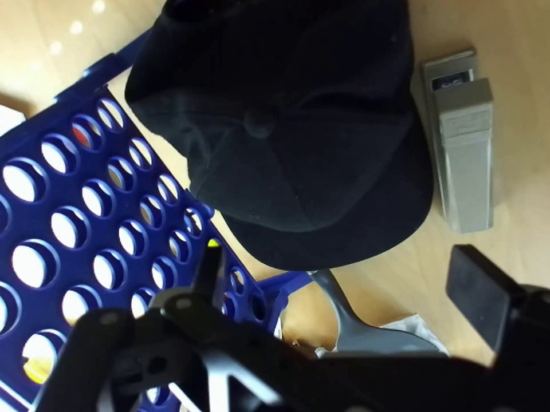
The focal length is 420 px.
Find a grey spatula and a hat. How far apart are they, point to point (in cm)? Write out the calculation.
Grey spatula: at (370, 332), depth ≈ 41.8 cm
Hat: at (302, 143), depth ≈ 22.8 cm
Offset in the image plane ≈ 18.1 cm
Depth offset = 41.8 − 22.8 = 19.0 cm
Straight-line distance = √(offset in the image plane² + depth offset²) = √(18.1² + 19.0²) = 26.2 cm
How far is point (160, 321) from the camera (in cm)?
11.3
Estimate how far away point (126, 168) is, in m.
0.305
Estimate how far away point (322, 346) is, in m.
0.491
